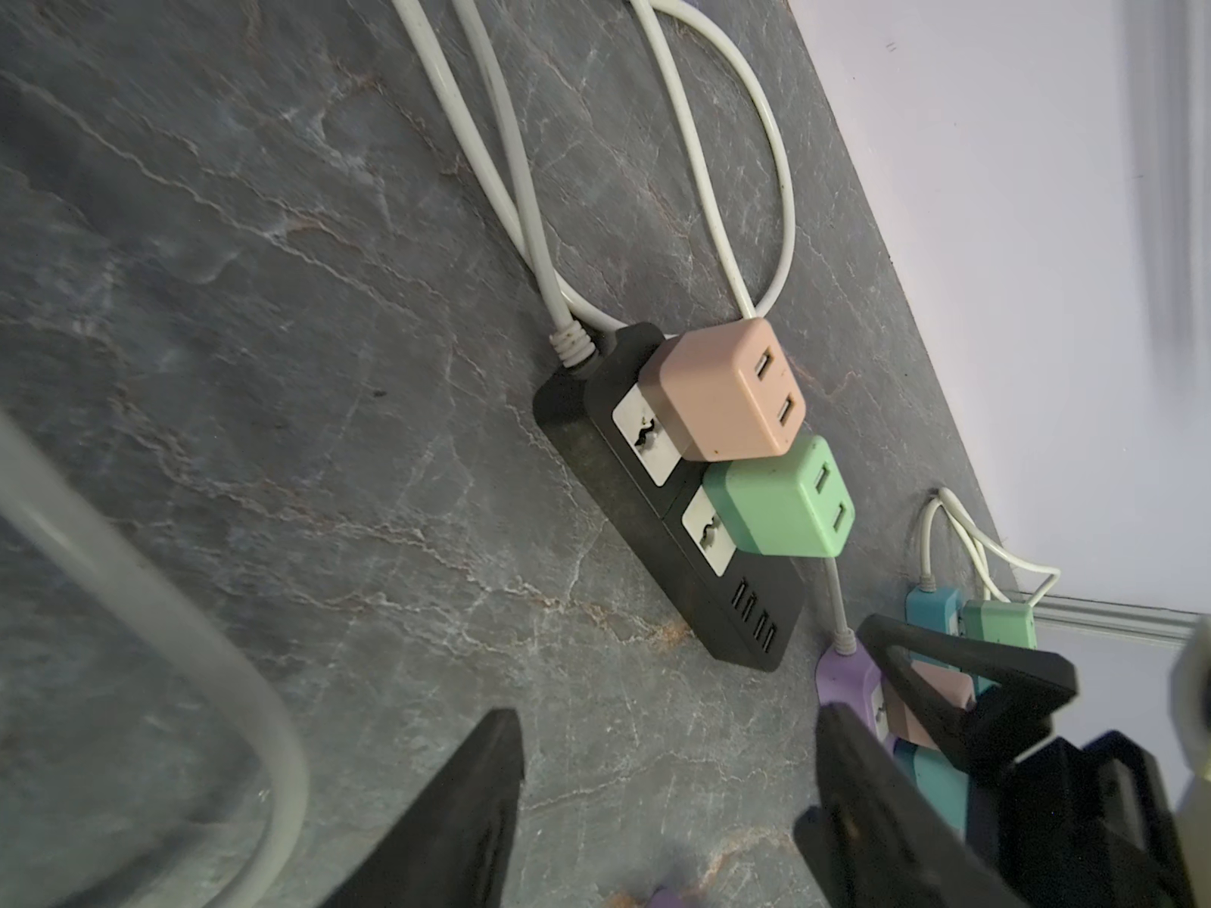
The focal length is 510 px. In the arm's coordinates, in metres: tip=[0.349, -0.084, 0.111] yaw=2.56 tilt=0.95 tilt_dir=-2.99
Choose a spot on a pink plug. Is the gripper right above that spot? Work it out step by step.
Pink plug: at (726, 394)
Going straight down, the gripper lands at: (431, 645)
Error right in the picture ≈ 0.061 m
Error up in the picture ≈ 0.073 m
Picture right, in the arm's axes = (cos(yaw), sin(yaw)) = (cos(2.56), sin(2.56)) = (-0.836, 0.549)
Picture up, in the arm's axes = (-sin(yaw), cos(yaw)) = (-0.549, -0.836)
Move = error right × picture right + error up × picture up = 0.061 × (-0.836, 0.549) + 0.073 × (-0.549, -0.836) = (-0.091, -0.028) m
Target = tip + move = (0.349, -0.084) + (-0.091, -0.028) = (0.258, -0.112) m
Length of the move = √((-0.091)² + (-0.028)²) = 0.095 m
Lined up (within 0.02 m)? 0.095 ≥ 0.02, so no
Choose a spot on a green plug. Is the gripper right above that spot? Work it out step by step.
Green plug: at (785, 504)
Going straight down, the gripper lands at: (431, 645)
Error right in the picture ≈ 0.096 m
Error up in the picture ≈ 0.042 m
Picture right, in the arm's axes = (cos(yaw), sin(yaw)) = (cos(2.56), sin(2.56)) = (-0.836, 0.549)
Picture up, in the arm's axes = (-sin(yaw), cos(yaw)) = (-0.549, -0.836)
Move = error right × picture right + error up × picture up = 0.096 × (-0.836, 0.549) + 0.042 × (-0.549, -0.836) = (-0.103, 0.018) m
Target = tip + move = (0.349, -0.084) + (-0.103, 0.018) = (0.246, -0.066) m
Length of the move = √((-0.103)² + 0.018²) = 0.105 m
Lined up (within 0.02 m)? 0.105 ≥ 0.02, so no
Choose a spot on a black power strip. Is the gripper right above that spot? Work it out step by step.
Black power strip: at (717, 596)
Going straight down, the gripper lands at: (431, 645)
Error right in the picture ≈ 0.104 m
Error up in the picture ≈ 0.006 m
Picture right, in the arm's axes = (cos(yaw), sin(yaw)) = (cos(2.56), sin(2.56)) = (-0.836, 0.549)
Picture up, in the arm's axes = (-sin(yaw), cos(yaw)) = (-0.549, -0.836)
Move = error right × picture right + error up × picture up = 0.104 × (-0.836, 0.549) + 0.006 × (-0.549, -0.836) = (-0.090, 0.052) m
Target = tip + move = (0.349, -0.084) + (-0.090, 0.052) = (0.259, -0.032) m
Length of the move = √((-0.090)² + 0.052²) = 0.104 m
Lined up (within 0.02 m)? 0.104 ≥ 0.02, so no
